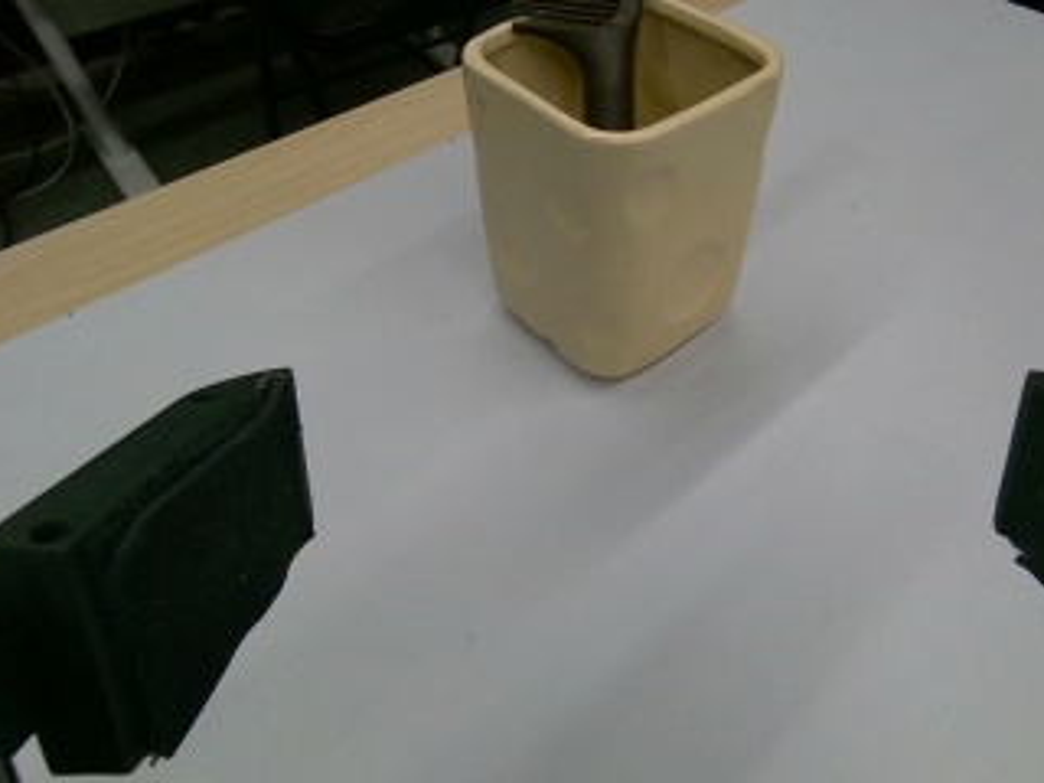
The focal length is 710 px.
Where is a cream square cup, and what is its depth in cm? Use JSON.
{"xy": [614, 203], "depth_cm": 20.8}
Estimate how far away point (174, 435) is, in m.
0.074
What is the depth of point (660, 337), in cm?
26.7
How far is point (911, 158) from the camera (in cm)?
37.8
